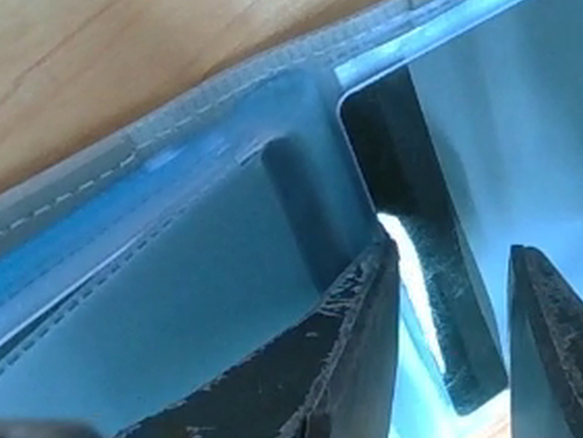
Which sits in front relative to the camera, the spot at pixel (x=243, y=414) or the spot at pixel (x=349, y=61)? Answer in JSON.
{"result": "spot at pixel (x=243, y=414)"}
What's the distance to the spot at pixel (x=71, y=378) from the camera position in cm? Answer in JSON.
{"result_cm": 13}
Camera distance of the spot at pixel (x=472, y=245) in cm? Answer in JSON.
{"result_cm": 16}
